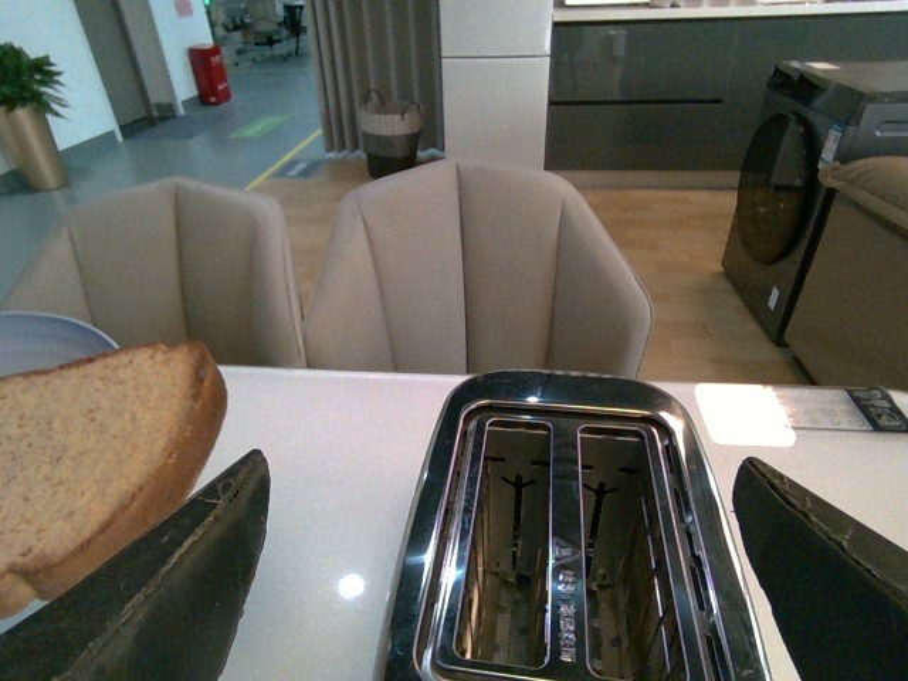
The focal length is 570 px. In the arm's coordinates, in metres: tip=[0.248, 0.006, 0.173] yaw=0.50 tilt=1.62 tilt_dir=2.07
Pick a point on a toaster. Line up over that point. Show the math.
Toaster: pixel (566, 545)
Going straight down, the gripper lands: below the picture
Error right in the picture ≈ 0.040 m
Error up in the picture ≈ 0.114 m
Picture right, in the arm's axes = (cos(yaw), sin(yaw)) = (cos(0.50), sin(0.50)) = (0.878, 0.479)
Picture up, in the arm's axes = (-sin(yaw), cos(yaw)) = (-0.479, 0.878)
Move = error right × picture right + error up × picture up = 0.040 × (0.878, 0.479) + 0.114 × (-0.479, 0.878) = (-0.019, 0.119) m
Goal = tip + move = (0.248, 0.006) + (-0.019, 0.119) = (0.229, 0.125) m
Length of the move = √((-0.019)² + 0.119²) = 0.121 m
Lined up already (within 0.02 m)? 0.121 ≥ 0.02, so no
